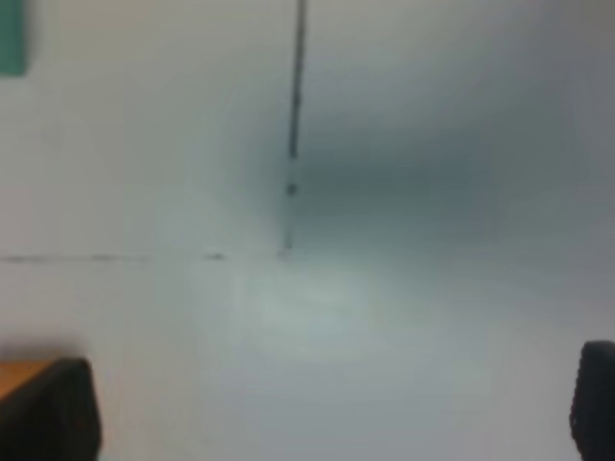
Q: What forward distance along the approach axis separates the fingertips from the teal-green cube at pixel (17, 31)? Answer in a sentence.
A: The forward offset of the teal-green cube at pixel (17, 31) from the gripper's fingertips along the gripper's axis is 12.9 centimetres.
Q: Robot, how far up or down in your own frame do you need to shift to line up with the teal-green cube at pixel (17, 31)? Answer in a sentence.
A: The TCP, moving up or down in the tool frame to center on the teal-green cube at pixel (17, 31), needs to go 5.8 centimetres up.
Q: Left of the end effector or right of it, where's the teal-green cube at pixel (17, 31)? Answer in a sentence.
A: The teal-green cube at pixel (17, 31) lies to the gripper's left.
